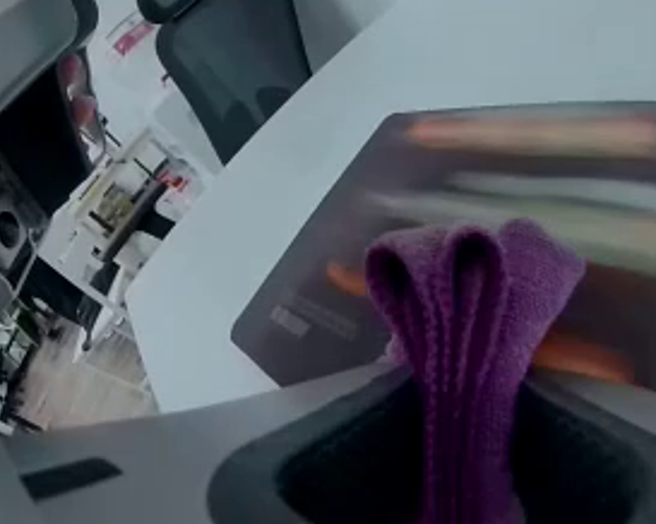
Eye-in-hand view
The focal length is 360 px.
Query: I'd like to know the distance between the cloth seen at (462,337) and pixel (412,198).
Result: ~13.2 centimetres
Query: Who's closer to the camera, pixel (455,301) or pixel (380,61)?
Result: pixel (455,301)
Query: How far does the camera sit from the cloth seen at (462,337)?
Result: ~8.8 centimetres
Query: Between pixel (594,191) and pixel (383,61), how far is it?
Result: ~33.0 centimetres
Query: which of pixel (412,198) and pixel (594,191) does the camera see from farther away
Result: pixel (412,198)
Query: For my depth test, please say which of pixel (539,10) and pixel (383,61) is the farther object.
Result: pixel (383,61)
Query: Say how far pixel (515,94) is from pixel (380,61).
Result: ~23.4 centimetres
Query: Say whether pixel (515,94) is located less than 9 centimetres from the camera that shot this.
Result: no
